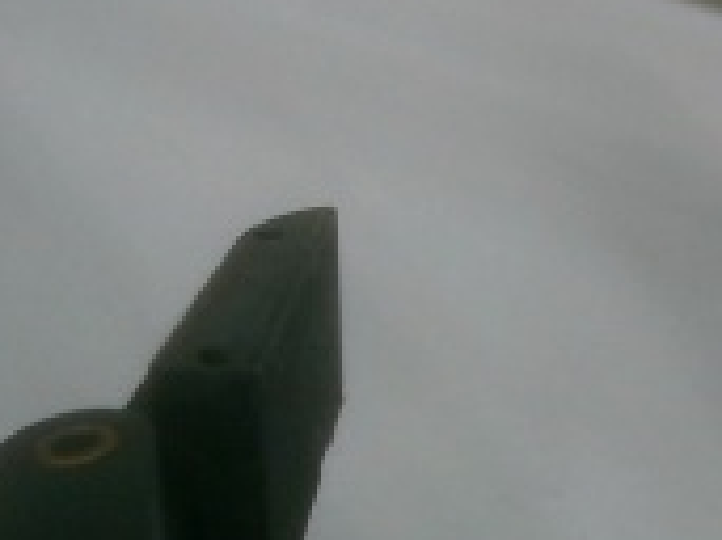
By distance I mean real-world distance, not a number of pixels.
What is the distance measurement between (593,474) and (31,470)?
17.3 cm

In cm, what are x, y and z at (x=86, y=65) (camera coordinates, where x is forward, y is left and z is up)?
(24.8, 7.1, 5.4)

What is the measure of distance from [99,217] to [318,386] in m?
0.165

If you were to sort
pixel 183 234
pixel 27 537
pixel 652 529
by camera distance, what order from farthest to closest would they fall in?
pixel 183 234 > pixel 652 529 > pixel 27 537

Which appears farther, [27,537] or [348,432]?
[348,432]

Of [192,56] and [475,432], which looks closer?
[475,432]

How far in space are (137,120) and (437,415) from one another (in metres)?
0.108

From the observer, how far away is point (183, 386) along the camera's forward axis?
7.2 centimetres

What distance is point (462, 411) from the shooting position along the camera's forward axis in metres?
0.224

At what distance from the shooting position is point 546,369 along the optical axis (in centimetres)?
22.3

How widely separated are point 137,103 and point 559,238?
0.376 ft

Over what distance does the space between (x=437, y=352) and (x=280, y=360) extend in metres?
0.152

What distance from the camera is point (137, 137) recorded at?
0.798ft

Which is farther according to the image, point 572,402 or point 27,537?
point 572,402

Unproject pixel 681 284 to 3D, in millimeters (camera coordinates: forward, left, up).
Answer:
(222, -80, -4)

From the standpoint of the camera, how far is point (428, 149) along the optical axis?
23.4 centimetres

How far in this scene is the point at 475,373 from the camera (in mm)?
225

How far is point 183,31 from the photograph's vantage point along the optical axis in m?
0.246

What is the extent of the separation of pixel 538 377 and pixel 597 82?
78 mm

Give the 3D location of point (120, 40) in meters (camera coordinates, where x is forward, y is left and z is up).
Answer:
(0.248, 0.063, 0.061)

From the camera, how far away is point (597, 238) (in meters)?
0.226

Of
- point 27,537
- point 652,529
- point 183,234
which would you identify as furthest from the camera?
point 183,234

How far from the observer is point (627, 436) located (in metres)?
0.218
